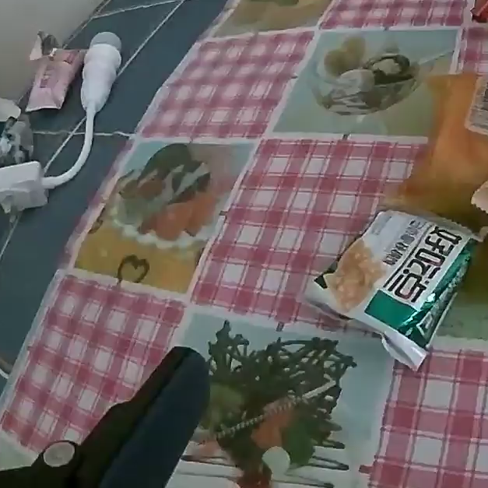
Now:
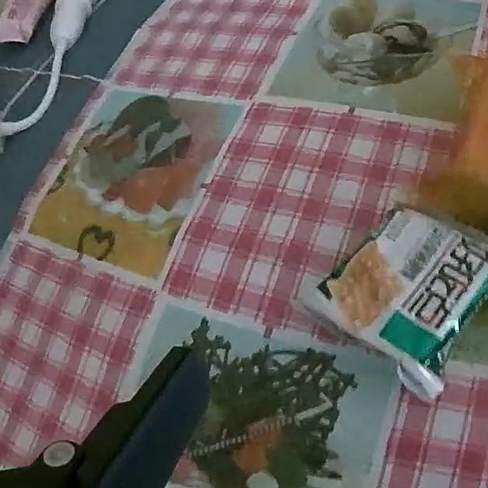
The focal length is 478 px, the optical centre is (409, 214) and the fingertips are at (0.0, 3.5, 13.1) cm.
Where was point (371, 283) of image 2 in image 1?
[359, 272]
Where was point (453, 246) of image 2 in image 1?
[427, 234]
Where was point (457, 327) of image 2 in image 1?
[433, 300]
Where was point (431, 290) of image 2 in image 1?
[409, 271]
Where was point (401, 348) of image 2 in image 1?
[383, 321]
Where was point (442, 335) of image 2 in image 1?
[419, 307]
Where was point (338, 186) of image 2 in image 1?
[337, 201]
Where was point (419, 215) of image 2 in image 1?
[400, 213]
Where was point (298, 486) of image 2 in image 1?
[307, 457]
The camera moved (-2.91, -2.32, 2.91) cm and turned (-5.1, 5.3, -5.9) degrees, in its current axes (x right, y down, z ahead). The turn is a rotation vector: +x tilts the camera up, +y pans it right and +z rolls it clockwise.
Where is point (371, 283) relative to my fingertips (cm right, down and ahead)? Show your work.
Match in image 1: (359, 272)
Lens distortion: small
Without the rotation = (359, 272) rotated by (5.1, -5.3, 5.9) degrees = (311, 222)
Shift in y = 222 - 283 = -61 px
Pixels from centre = 222 - 214 = 8 px
Depth = (focal length * move down - pixels from centre * move ahead) / shift = (478 * (-2.32) - 8 * 2.91) / (-61) = (-1108.96 - 23.28) / (-61) = -1132.24 / (-61) = 18.6 cm
Right of the camera = (x - centre x) * depth / focal length = (371 - 409) * 18.6 / 478 = -1.5 cm
Down from the camera = (y - centre y) * depth / focal length = (283 - 214) * 18.6 / 478 = 2.7 cm
From the fingertips = (right, down, depth) - fingertips = (-1.5, 2.7, 18.6) - (0.0, 3.5, 13.1) = (-1.5, -0.8, 5.5) cm
Between the fingers? no
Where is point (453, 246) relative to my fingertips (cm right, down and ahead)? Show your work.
Match in image 1: (427, 234)
Lens distortion: small
Without the rotation = (427, 234) rotated by (5.1, -5.3, 5.9) degrees = (383, 191)
Shift in x = 383 - 453 = -70 px
Pixels from centre = 383 - 409 = -26 px
Depth = (focal length * move right - pixels from centre * move ahead) / shift = (478 * (-2.91) - (-26) * 2.91) / (-70) = (-1390.98 - (-75.66)) / (-70) = -1315.32 / (-70) = 18.8 cm
Right of the camera = (x - centre x) * depth / focal length = (453 - 409) * 18.8 / 478 = 1.7 cm
Down from the camera = (y - centre y) * depth / focal length = (246 - 214) * 18.8 / 478 = 1.3 cm
From the fingertips = (right, down, depth) - fingertips = (1.7, 1.3, 18.8) - (0.0, 3.5, 13.1) = (1.7, -2.2, 5.7) cm
Between the fingers? no
